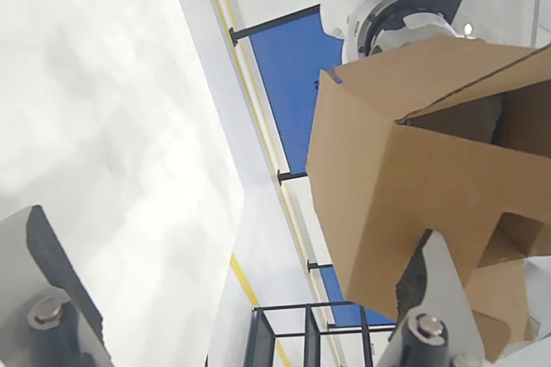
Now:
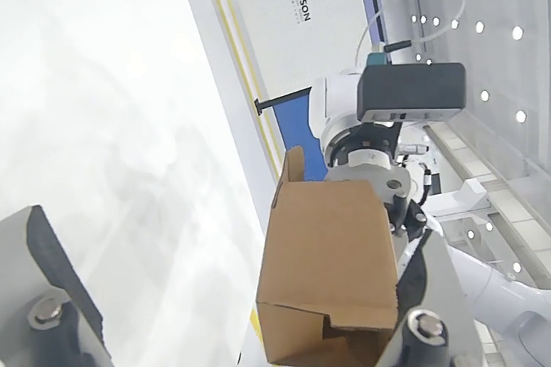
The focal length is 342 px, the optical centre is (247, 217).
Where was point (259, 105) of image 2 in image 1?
[234, 35]
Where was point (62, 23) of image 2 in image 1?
out of view
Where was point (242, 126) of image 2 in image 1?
[215, 60]
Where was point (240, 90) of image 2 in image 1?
[213, 16]
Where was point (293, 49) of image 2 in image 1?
out of view
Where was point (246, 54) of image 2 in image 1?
out of view
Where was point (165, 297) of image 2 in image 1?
[124, 265]
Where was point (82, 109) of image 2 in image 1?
out of view
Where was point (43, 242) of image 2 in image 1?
on the gripper
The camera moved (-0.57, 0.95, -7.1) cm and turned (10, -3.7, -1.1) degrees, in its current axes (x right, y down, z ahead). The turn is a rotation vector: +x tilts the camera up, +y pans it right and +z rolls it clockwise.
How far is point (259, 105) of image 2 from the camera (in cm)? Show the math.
In image 1: (234, 35)
Lens distortion: small
Corrected for the turn = (234, 35) rotated by (-10, 3.7, 1.1) degrees = (259, 106)
Parallax in y = 106 - 105 = 1 px, too small to triangulate
Estimated depth ~ 313.9 cm
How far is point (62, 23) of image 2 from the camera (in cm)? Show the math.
In image 1: out of view, so can't triangulate
Estimated depth ~ 31.4 cm
